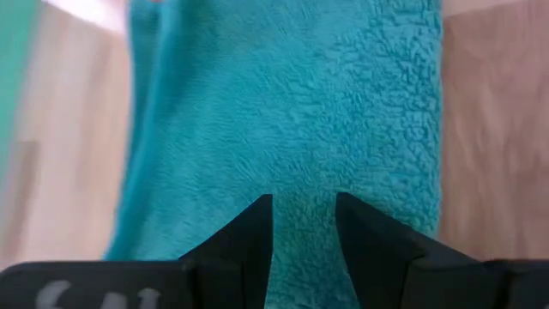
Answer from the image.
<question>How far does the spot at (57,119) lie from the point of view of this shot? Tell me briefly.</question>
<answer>It's 21.2 cm away.</answer>
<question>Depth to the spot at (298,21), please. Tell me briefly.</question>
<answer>It's roughly 13.7 cm from the lens.</answer>
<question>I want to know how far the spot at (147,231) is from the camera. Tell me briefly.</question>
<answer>The spot at (147,231) sits about 15.2 cm away.</answer>
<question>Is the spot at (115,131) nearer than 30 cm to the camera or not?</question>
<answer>Yes</answer>
